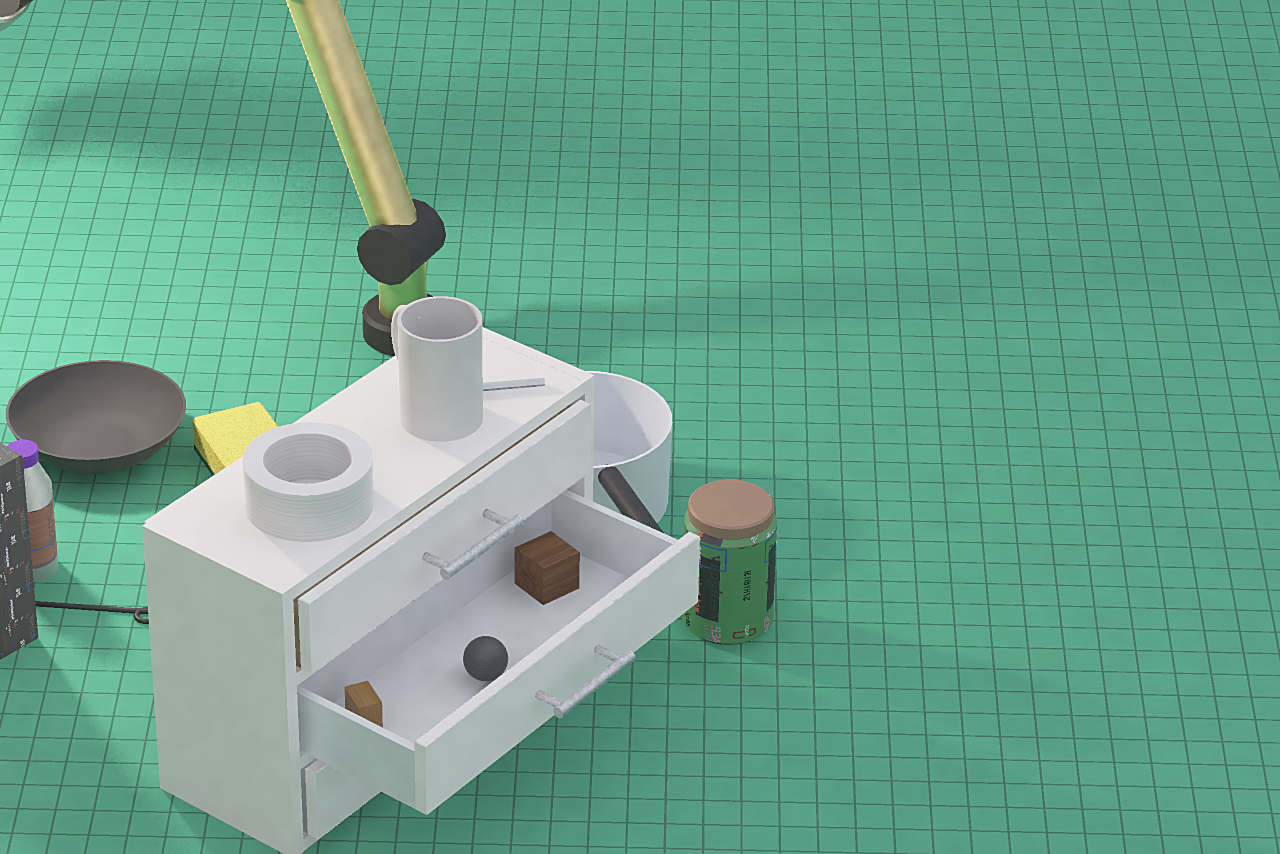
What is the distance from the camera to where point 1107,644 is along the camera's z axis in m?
3.75

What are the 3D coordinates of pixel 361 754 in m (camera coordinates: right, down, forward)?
(-0.236, 0.277, 3.382)

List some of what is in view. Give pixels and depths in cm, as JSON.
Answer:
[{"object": "mug", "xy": [439, 367], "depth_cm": 346.1}, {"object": "ball", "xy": [485, 658], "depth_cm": 348.7}]

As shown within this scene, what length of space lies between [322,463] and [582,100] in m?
1.24

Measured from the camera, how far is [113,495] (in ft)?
12.88

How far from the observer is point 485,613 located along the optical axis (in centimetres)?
359.5

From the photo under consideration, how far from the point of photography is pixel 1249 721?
11.986 feet

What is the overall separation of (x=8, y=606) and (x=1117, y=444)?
1127 mm

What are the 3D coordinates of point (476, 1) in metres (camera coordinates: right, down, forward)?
(-0.196, -0.511, 4.793)

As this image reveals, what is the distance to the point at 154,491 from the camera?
12.904 feet

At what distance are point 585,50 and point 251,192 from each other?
0.50m

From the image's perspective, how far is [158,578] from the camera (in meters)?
3.41

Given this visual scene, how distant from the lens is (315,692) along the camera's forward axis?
11.334 feet

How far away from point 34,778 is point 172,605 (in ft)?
0.84

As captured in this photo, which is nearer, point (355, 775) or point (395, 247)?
point (355, 775)

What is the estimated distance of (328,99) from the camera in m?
4.03

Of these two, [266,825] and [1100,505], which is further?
[1100,505]

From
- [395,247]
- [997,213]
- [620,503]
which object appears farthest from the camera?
[997,213]
